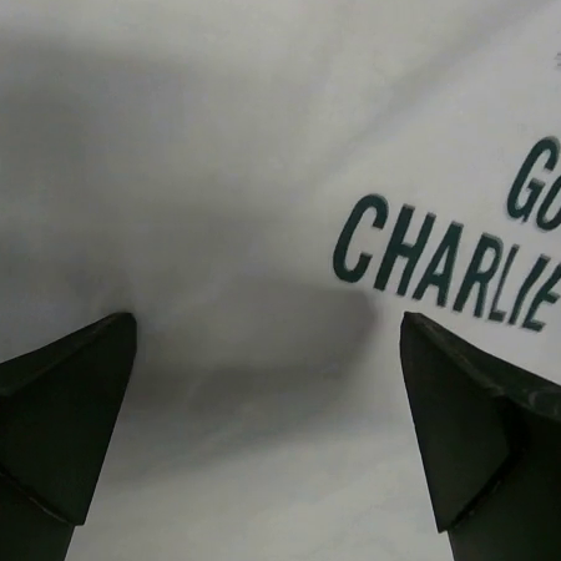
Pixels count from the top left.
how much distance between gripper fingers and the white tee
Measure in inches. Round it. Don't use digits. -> Two inches.
